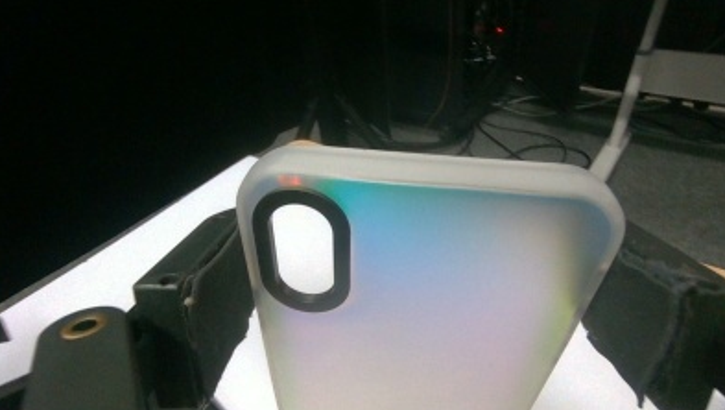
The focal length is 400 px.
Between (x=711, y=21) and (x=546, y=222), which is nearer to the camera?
(x=546, y=222)

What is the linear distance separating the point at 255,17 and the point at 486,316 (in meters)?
1.45

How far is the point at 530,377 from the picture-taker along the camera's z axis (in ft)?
0.29

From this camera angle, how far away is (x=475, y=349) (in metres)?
0.08

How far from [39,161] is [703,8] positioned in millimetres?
1899

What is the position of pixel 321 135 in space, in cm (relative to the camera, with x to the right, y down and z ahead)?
(-16.8, -28.8, 167.7)

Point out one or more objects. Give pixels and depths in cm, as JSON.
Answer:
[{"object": "frosted translucent phone case", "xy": [423, 300], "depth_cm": 7.7}]

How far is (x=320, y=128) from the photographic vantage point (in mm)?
1653

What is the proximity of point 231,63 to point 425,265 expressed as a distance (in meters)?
1.38

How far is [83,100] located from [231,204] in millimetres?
692

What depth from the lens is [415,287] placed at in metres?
0.07

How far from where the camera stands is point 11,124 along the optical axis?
84.4 cm

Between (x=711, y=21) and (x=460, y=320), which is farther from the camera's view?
(x=711, y=21)

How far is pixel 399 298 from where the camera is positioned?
0.08m

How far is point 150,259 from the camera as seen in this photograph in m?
0.45

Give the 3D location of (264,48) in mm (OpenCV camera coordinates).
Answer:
(-337, -538, 1391)

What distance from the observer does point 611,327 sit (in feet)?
0.26

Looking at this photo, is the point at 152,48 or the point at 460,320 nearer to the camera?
the point at 460,320
